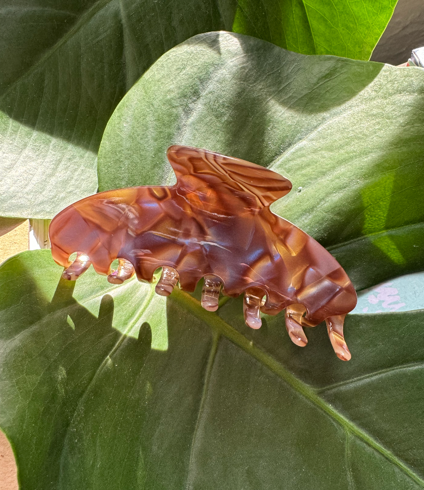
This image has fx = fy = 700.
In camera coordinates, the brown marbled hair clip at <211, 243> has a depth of 232 millimetres.
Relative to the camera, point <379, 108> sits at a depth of 263 millimetres.
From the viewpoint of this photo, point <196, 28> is 319 millimetres away.
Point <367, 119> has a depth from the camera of 264 millimetres.
